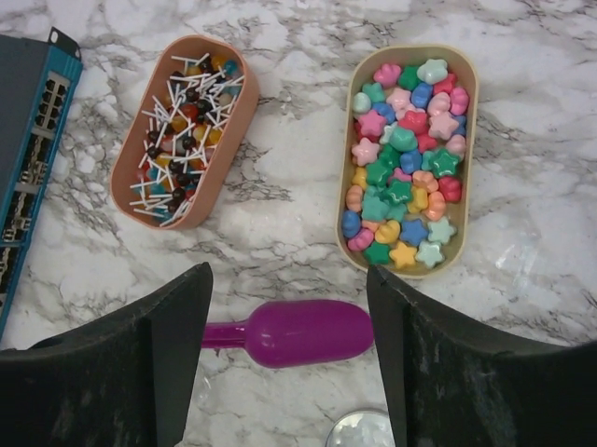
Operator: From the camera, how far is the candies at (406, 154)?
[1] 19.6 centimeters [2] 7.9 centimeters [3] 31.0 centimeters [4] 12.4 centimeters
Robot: 3
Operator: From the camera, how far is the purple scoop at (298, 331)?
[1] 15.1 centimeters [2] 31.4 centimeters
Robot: 2
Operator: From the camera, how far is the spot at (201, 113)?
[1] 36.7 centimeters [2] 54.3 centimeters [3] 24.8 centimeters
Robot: 1
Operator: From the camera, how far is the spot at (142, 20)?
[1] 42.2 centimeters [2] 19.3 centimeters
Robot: 1
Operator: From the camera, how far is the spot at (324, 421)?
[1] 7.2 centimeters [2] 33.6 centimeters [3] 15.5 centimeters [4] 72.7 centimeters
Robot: 2
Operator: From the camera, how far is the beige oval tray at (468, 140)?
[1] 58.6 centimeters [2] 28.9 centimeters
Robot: 2
